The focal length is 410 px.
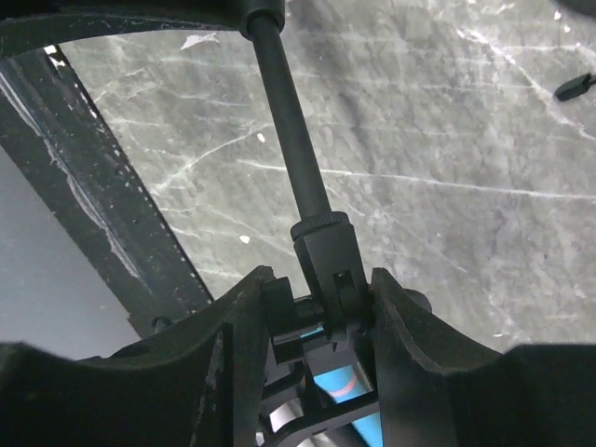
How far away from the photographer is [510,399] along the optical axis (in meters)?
0.031

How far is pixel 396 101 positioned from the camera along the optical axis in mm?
295

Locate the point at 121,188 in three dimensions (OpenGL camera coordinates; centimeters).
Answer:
(-16.9, 3.4, -40.8)

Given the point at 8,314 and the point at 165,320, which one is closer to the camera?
the point at 165,320

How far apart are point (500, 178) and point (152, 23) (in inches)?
10.25

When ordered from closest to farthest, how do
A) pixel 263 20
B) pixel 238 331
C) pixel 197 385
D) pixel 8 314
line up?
pixel 197 385
pixel 238 331
pixel 263 20
pixel 8 314

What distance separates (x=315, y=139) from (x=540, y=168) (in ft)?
0.577

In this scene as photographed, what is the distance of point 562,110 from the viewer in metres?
0.265

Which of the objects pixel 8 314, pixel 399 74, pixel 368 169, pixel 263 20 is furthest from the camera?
pixel 8 314

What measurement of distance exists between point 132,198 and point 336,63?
0.789 feet

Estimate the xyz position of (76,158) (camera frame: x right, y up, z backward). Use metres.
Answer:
(-0.208, 0.061, -0.402)

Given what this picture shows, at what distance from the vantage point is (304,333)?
13.0cm

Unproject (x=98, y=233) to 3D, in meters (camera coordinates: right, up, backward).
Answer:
(-0.207, -0.010, -0.443)

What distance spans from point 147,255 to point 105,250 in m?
0.048

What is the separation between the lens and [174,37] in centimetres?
31.8

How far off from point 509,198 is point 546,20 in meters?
0.129

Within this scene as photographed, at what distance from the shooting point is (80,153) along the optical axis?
0.398m

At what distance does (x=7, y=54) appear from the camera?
13.9 centimetres

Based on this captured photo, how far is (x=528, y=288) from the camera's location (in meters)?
0.343

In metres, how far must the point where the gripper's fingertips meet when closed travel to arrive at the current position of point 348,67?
0.197

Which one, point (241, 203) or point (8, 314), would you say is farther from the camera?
point (8, 314)

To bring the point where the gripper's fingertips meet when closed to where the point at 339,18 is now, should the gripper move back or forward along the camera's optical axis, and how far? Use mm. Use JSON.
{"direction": "forward", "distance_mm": 129}

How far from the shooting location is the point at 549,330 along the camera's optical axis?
359 millimetres

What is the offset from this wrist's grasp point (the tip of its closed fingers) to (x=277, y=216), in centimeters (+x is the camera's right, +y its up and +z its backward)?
(-2.7, 2.4, -22.7)

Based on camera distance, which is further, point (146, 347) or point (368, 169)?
point (368, 169)

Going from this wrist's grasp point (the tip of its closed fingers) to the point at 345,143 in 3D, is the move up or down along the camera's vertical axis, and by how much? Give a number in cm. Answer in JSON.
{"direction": "up", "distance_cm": 8.2}

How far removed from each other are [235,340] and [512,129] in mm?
274
